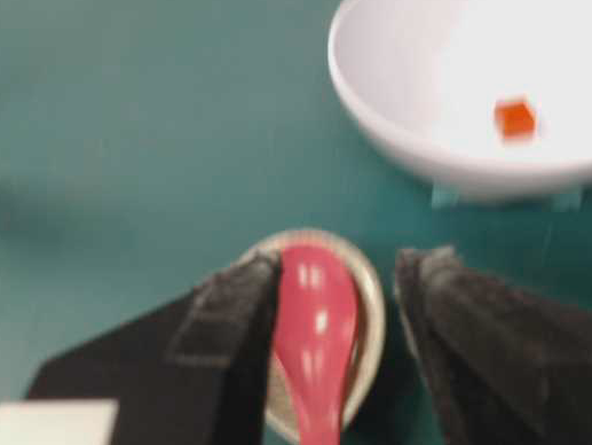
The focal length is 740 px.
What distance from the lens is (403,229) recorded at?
33.5cm

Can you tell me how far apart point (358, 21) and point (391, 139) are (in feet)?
0.290

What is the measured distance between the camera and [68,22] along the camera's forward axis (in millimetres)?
468

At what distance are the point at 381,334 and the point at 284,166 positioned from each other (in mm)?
125

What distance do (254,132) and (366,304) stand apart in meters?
0.138

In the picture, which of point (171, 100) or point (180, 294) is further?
point (171, 100)

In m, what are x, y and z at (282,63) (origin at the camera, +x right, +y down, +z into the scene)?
(-0.008, -0.089, 0.422)

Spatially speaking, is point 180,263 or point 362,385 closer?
point 362,385

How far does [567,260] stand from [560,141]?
0.203 feet

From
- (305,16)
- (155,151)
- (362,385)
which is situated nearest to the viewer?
(362,385)

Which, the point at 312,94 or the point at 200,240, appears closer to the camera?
the point at 200,240

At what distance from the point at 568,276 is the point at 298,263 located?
11.5 cm

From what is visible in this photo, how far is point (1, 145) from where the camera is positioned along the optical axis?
1.307 ft

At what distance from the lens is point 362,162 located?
0.365m

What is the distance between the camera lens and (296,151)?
0.374 m

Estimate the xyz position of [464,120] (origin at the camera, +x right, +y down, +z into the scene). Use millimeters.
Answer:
(81, -48, 359)

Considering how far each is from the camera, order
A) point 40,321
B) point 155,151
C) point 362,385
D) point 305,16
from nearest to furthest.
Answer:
point 362,385, point 40,321, point 155,151, point 305,16

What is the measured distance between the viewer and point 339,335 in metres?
0.273

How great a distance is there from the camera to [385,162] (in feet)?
1.193

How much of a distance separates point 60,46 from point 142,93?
0.077 m

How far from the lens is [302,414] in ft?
0.843

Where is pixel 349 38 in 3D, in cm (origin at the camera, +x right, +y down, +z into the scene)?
(2.4, -8.2, 33.7)

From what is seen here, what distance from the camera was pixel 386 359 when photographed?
0.959 ft
